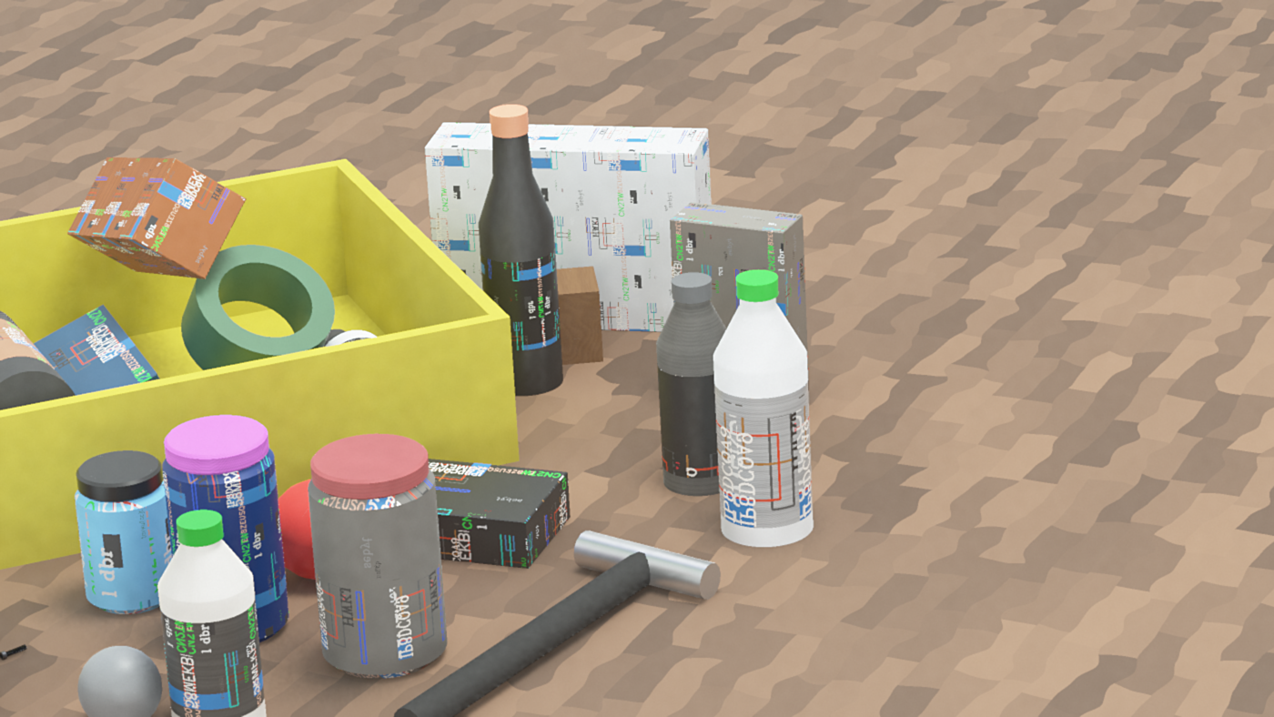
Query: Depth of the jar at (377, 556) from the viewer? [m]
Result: 2.72 meters or so.
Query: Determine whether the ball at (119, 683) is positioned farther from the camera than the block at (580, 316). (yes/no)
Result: no
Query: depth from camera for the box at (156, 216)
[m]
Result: I'd say 3.10 meters.
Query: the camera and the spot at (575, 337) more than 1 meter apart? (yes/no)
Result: yes
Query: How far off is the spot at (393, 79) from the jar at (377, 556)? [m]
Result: Roughly 1.30 meters.
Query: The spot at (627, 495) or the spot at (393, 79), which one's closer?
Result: Closer: the spot at (627, 495)
